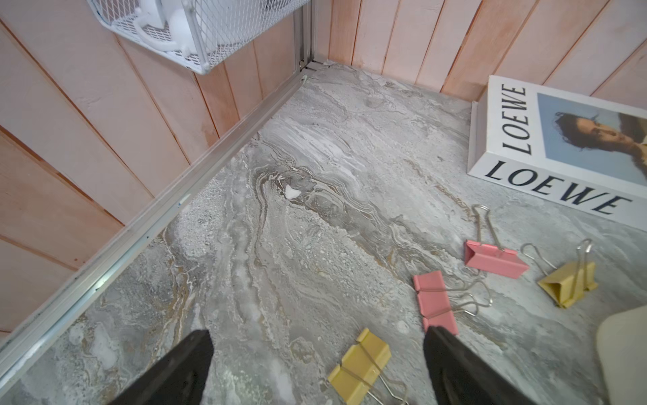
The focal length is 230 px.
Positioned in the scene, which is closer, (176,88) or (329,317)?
(329,317)

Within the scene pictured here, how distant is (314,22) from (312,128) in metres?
0.24

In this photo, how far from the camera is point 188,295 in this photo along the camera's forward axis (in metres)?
0.22

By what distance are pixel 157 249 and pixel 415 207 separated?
0.29m

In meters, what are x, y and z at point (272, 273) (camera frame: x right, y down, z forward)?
(-0.046, 0.062, 0.229)

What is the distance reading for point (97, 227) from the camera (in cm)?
26.4

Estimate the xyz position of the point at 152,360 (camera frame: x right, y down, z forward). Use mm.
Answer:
(-137, 119, 188)

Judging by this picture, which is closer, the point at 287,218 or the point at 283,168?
the point at 287,218

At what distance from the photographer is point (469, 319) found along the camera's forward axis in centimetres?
21.0

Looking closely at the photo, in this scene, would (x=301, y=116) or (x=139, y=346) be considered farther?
(x=301, y=116)

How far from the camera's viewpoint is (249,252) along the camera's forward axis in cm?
24.0

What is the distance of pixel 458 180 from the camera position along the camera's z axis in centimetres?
29.7

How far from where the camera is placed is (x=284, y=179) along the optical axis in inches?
11.51

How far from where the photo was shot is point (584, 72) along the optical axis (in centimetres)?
33.1

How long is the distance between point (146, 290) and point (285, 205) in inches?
6.17

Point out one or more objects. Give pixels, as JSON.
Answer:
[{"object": "shallow white plastic tray", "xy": [621, 354]}]

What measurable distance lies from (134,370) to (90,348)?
0.150ft

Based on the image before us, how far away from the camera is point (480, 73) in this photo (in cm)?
38.3
